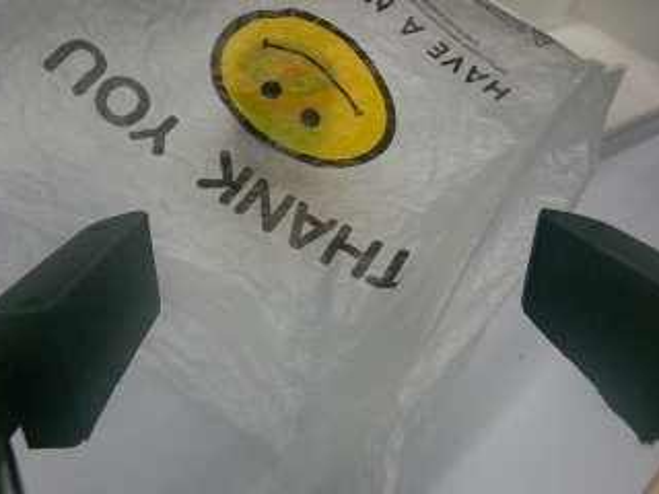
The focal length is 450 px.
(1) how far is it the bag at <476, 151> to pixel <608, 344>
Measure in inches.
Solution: ~8.4 inches
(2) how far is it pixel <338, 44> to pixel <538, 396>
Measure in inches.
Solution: ~9.4 inches
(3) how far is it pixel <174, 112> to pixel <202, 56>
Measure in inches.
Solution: ~1.6 inches
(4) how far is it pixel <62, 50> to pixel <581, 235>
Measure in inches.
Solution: ~10.9 inches
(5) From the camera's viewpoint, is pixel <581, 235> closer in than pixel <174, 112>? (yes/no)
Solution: Yes
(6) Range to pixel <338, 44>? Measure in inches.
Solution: ~10.9 inches
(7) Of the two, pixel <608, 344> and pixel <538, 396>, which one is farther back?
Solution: Pixel <538, 396>
